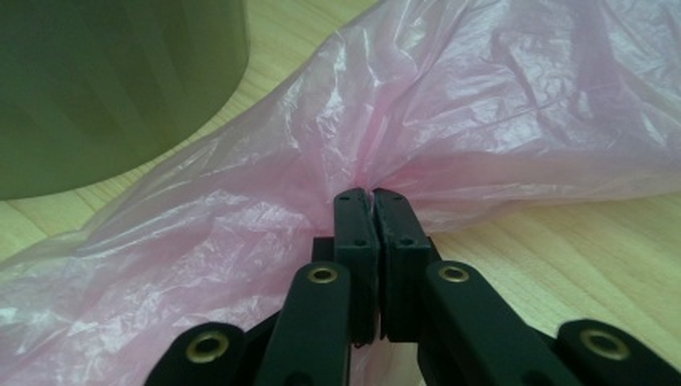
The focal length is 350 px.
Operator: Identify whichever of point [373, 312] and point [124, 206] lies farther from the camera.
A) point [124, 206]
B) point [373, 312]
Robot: A) point [124, 206]
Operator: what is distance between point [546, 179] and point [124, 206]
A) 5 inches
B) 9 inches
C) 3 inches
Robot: A) 5 inches
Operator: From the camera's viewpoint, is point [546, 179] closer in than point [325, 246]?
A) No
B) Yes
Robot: A) No
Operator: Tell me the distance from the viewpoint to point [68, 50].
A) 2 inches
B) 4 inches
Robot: B) 4 inches
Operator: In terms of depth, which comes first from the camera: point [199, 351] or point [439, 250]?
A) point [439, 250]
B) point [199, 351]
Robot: B) point [199, 351]
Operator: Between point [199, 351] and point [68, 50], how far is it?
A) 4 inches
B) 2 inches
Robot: A) 4 inches
